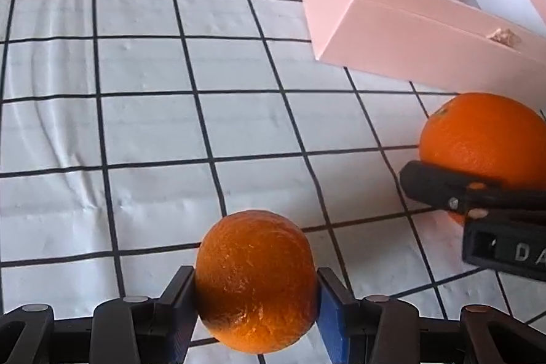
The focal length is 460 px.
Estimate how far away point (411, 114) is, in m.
0.26
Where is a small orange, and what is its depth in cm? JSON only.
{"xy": [255, 281], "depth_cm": 12.4}
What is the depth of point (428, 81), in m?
0.28
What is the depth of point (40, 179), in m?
0.18
